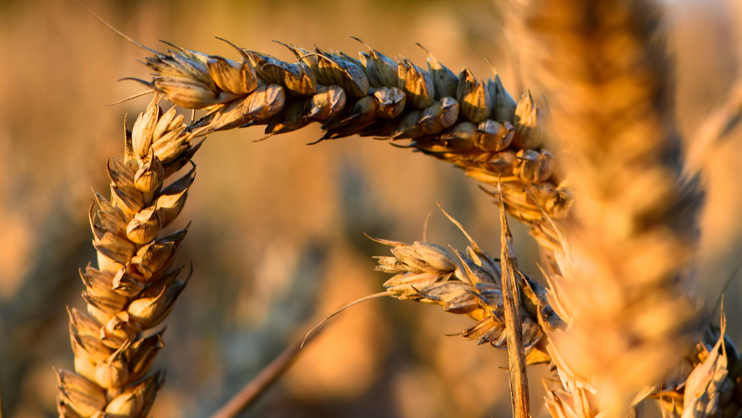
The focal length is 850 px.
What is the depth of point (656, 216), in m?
0.098
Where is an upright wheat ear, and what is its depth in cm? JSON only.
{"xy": [611, 153], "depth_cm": 9.5}
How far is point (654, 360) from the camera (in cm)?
10.3
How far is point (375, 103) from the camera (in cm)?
13.3
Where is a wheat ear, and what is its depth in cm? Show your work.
Pixel: (377, 113)
Edge pixels: (148, 59), (552, 155)
Apparent size = sqrt((552 - 148)^2 + (155 - 59)^2) = 415 px
Real size ≈ 6.6 cm
Distance from the camera = focal length * real size / apparent size = 850 * 6.6 / 415 = 13.5 cm
